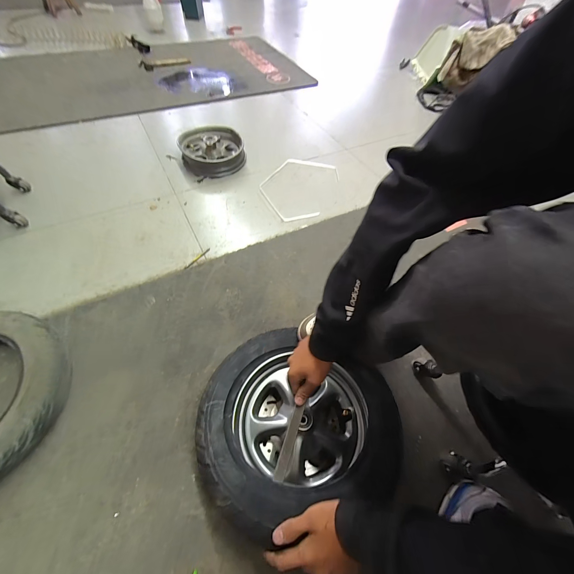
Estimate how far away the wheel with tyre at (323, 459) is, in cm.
51.4
